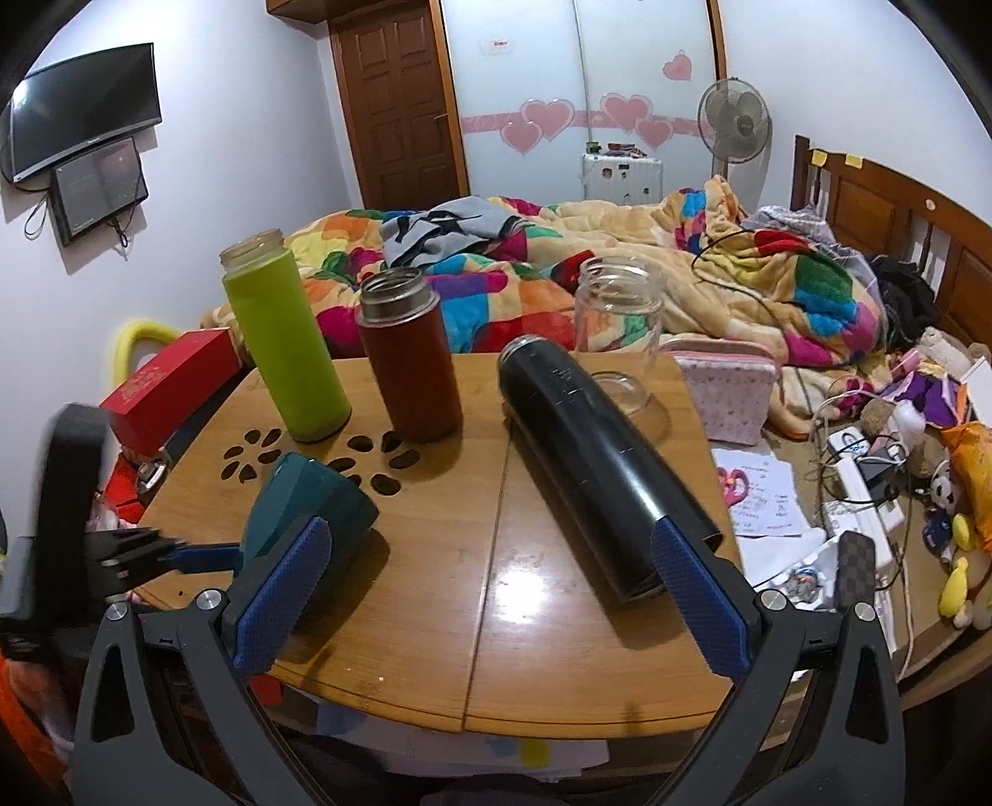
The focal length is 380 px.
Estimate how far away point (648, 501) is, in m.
0.171
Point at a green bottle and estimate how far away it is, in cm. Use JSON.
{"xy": [263, 286], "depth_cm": 22.9}
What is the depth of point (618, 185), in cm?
144.7
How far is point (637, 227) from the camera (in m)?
0.862
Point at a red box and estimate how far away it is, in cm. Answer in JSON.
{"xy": [177, 382], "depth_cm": 48.6}
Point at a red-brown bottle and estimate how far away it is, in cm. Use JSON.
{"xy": [401, 325], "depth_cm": 23.5}
